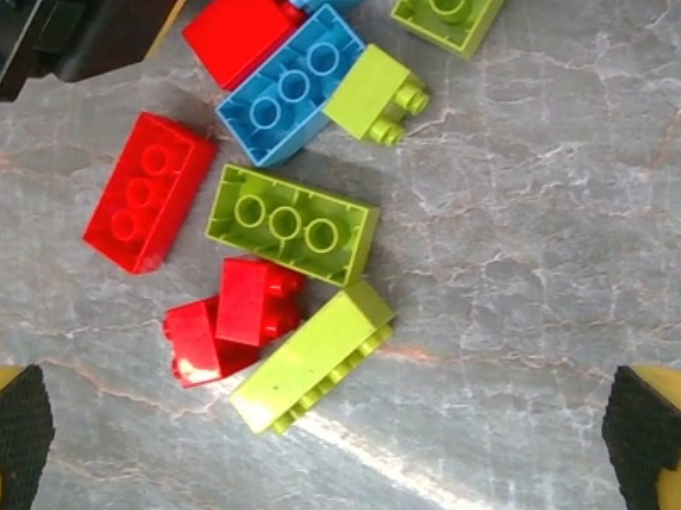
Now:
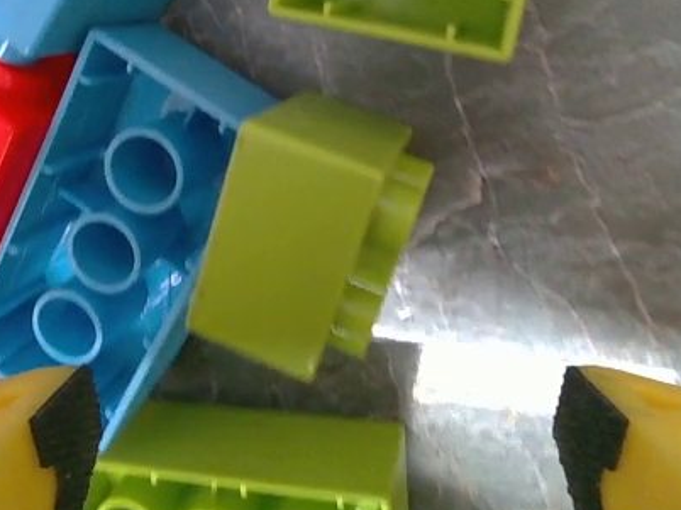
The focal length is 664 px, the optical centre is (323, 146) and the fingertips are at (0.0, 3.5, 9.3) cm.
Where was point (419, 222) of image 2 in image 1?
[415, 123]
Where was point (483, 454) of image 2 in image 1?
[408, 238]
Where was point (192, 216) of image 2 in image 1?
[332, 84]
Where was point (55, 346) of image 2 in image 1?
[256, 120]
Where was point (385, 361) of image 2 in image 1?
[381, 184]
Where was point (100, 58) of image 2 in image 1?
[325, 14]
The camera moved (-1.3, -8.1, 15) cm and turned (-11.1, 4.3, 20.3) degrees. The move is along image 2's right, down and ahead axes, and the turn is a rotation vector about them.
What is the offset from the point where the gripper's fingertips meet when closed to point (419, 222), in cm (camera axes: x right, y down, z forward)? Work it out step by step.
Match in image 1: (415, 123)
Lens distortion: small
Corrected for the turn = (415, 123) rotated by (11.1, -4.3, -20.3) degrees = (331, -28)
Parallax in y = -28 - 222 = -250 px
Pixels from centre = -28 - 146 = -174 px
Depth = (focal length * move down - pixels from centre * move ahead) / parallax = (664 * (-8.1) - (-174) * 15) / (-250) = (-5378.4 - (-2610)) / (-250) = -2768.4 / (-250) = 11.1 cm
Right of the camera = (x - centre x) * depth / focal length = (419 - 323) * 11.1 / 664 = 1.6 cm
Down from the camera = (y - centre y) * depth / focal length = (222 - 146) * 11.1 / 664 = 1.3 cm
Offset = (right, down, depth) - fingertips = (1.6, 1.3, 11.1) - (0.0, 3.5, 9.3) = (1.6, -2.2, 1.8) cm
If I closed now, would that point be between the fingertips? no
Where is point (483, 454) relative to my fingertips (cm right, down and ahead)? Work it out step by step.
Match in image 1: (408, 238)
Lens distortion: small
Corrected for the turn = (408, 238) rotated by (11.1, -4.3, -20.3) degrees = (362, 85)
Parallax in y = 85 - 454 = -369 px
Pixels from centre = 85 - 146 = -61 px
Depth = (focal length * move down - pixels from centre * move ahead) / parallax = (664 * (-8.1) - (-61) * 15) / (-369) = (-5378.4 - (-915)) / (-369) = -4463.4 / (-369) = 12.1 cm
Right of the camera = (x - centre x) * depth / focal length = (483 - 323) * 12.1 / 664 = 2.9 cm
Down from the camera = (y - centre y) * depth / focal length = (454 - 146) * 12.1 / 664 = 5.6 cm
Offset = (right, down, depth) - fingertips = (2.9, 5.6, 12.1) - (0.0, 3.5, 9.3) = (2.9, 2.1, 2.8) cm
If I closed now, would that point be between the fingertips? no
